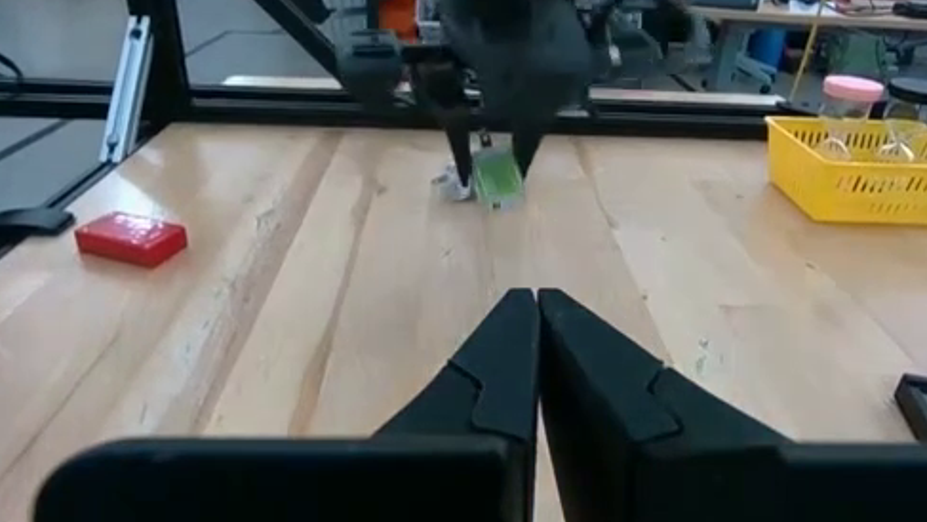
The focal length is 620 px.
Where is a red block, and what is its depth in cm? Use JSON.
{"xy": [130, 239], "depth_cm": 40.1}
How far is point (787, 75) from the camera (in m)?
3.659
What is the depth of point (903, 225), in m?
0.498
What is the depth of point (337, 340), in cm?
34.3
